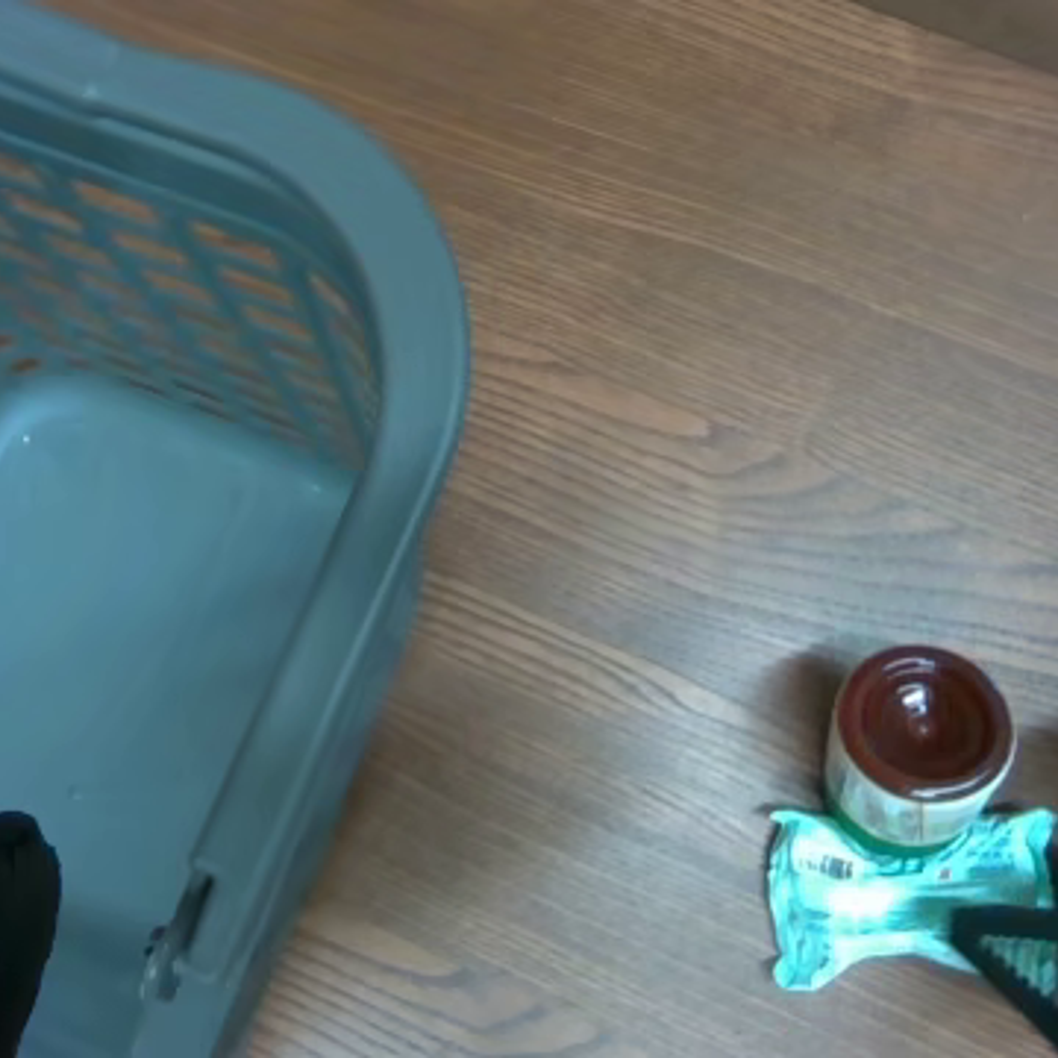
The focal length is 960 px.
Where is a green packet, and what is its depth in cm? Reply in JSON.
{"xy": [862, 900], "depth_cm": 41.1}
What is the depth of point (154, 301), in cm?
31.5
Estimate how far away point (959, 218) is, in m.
0.50
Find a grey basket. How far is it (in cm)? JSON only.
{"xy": [39, 324], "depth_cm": 39.5}
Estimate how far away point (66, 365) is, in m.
0.45
